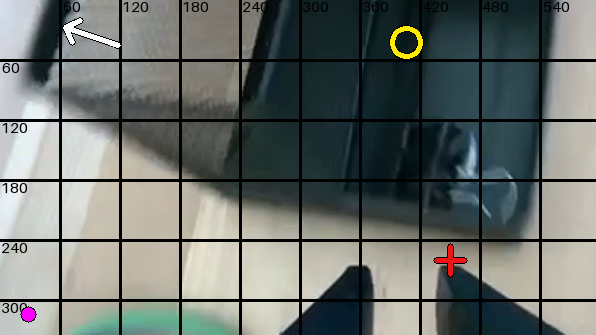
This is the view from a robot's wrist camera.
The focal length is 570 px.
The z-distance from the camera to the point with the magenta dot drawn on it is 22.2 centimetres.
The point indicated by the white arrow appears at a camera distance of 12.6 centimetres.
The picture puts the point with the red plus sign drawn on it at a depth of 18.4 centimetres.
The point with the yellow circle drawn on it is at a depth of 20.9 centimetres.
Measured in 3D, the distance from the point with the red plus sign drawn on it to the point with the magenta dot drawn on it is 16.0 centimetres.
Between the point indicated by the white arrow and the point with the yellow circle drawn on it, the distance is 12.4 centimetres.
